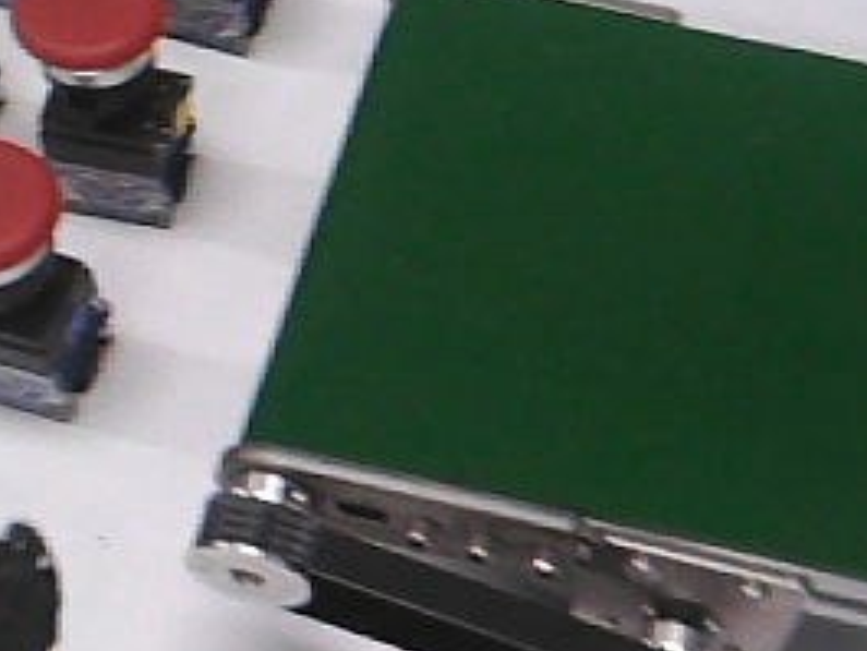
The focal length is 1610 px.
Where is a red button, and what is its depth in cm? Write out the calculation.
Pixel: (89, 11)
Edge pixels: (14, 13), (165, 13)
Apparent size = 165 - 14 = 151 px
Actual size ≈ 3.7 cm
Distance from the camera = focal length × actual size / apparent size = 1610 × 3.7 / 151 = 39.5 cm
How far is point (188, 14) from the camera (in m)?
0.494
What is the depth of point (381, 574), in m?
0.349
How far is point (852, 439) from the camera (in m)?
0.372
